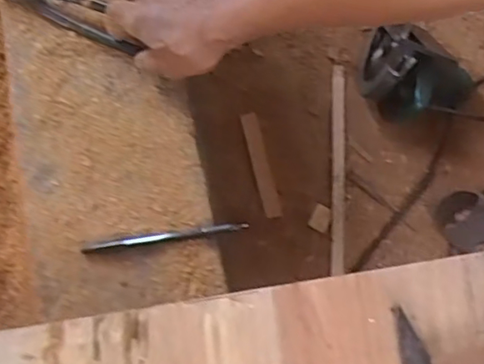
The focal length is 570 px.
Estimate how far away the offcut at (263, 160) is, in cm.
118.8
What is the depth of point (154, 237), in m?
0.519
